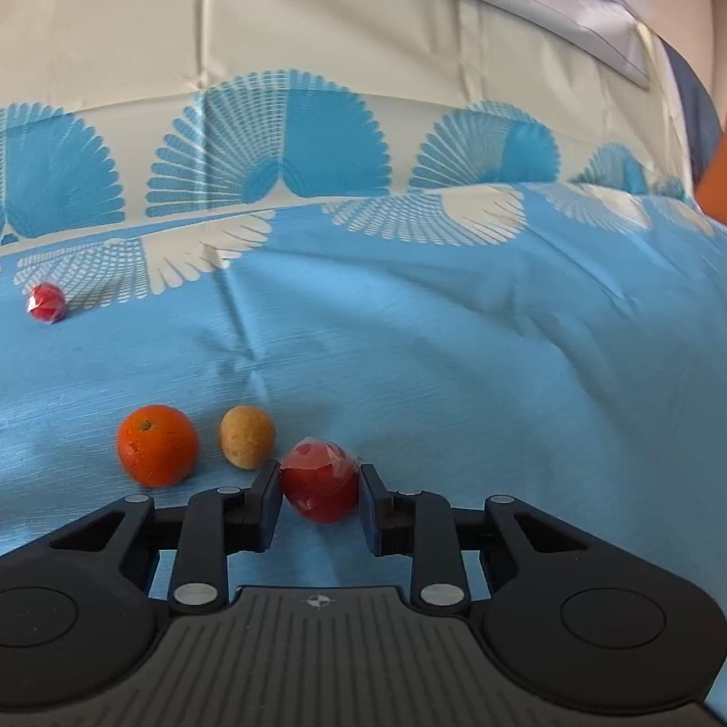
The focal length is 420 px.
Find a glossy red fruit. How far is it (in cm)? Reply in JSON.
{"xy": [319, 475], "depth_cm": 12.7}
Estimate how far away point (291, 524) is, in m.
0.157
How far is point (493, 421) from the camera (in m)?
0.191
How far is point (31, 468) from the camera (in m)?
0.170
